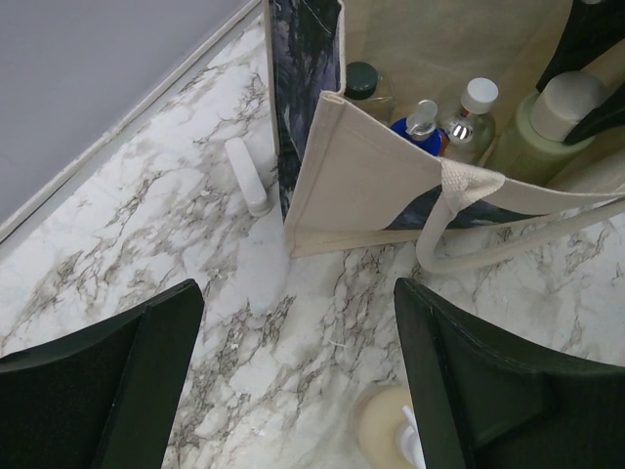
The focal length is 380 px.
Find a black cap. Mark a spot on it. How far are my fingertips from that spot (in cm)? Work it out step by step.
Where the fingertips would meet: pixel (297, 287), depth ~ 14.9 cm
Black cap: pixel (361, 85), depth ~ 35.5 cm
Forward = object depth - fingertip depth = 35.5 - 14.9 = 20.6 cm
Right of the fingertips ~ 5.0 cm
Down from the fingertips ~ -16.2 cm
Straight-line distance = sqrt(forward**2 + right**2 + down**2) = sqrt(20.6**2 + 5.0**2 + (-16.2)**2) = 26.7 cm
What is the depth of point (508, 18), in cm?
35.8
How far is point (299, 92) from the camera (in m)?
0.339
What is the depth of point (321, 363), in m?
0.441
